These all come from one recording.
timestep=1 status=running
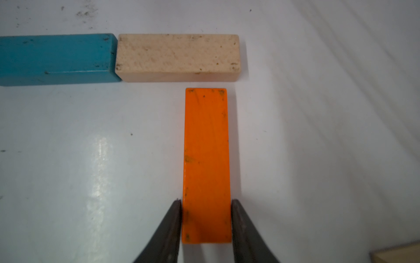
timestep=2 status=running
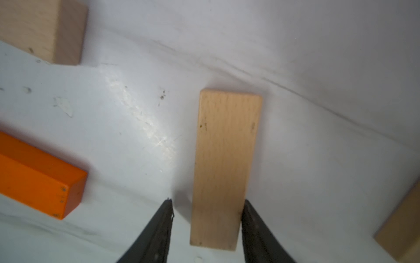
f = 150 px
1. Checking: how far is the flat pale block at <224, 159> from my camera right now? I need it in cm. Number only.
7.5
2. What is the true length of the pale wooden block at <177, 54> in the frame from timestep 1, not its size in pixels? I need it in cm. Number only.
8.8
